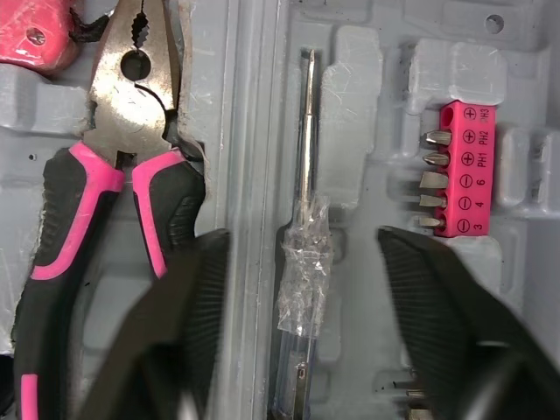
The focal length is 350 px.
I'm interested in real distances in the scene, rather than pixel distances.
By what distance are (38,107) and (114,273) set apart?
0.059 metres

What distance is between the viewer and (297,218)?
0.115 metres

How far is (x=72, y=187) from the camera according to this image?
0.339 feet

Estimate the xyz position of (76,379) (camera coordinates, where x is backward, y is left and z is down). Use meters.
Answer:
(-0.118, 0.070, 0.059)

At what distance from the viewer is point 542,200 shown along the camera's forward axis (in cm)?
12.1

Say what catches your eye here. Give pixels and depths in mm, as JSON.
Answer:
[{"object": "screwdriver", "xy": [304, 174], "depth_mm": 115}]

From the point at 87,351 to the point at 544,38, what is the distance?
20.0 centimetres

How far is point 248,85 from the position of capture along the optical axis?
0.360ft

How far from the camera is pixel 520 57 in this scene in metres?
0.124

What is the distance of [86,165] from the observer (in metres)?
0.103

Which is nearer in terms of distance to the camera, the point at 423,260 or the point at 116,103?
the point at 423,260

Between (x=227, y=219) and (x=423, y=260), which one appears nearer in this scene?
(x=423, y=260)

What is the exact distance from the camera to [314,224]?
0.116 meters

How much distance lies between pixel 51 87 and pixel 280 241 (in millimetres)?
90

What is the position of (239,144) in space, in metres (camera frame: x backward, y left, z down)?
(-0.110, 0.013, -0.021)

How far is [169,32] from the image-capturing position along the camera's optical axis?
0.362 feet

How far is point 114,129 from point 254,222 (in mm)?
53
